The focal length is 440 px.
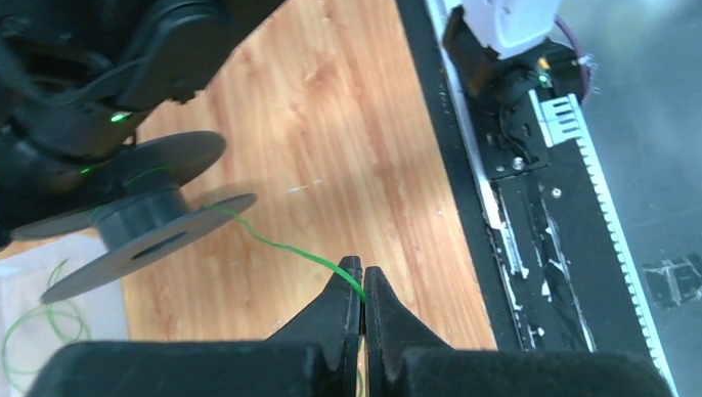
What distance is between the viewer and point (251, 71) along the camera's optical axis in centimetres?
58.2

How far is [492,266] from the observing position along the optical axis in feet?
1.564

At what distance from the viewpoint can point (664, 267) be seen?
0.435 metres

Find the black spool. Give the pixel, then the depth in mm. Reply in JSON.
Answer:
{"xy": [160, 155], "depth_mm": 345}

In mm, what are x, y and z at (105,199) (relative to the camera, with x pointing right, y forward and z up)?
(-162, 296, 0)

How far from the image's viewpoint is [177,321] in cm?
52.8

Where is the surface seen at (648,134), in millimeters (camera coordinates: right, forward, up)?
(323, 468, 69)

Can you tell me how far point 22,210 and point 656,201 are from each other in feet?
1.787

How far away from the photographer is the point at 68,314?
0.554 metres

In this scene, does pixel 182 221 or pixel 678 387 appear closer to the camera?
pixel 182 221

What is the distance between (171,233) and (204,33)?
0.675ft

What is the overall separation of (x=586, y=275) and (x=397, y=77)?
0.310m

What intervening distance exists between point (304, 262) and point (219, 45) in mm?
361

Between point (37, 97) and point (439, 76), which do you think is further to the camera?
point (439, 76)

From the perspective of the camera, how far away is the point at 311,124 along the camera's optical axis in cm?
54.9

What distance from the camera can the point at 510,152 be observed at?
0.487 meters

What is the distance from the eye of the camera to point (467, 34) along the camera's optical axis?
1.238ft

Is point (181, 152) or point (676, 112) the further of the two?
point (676, 112)
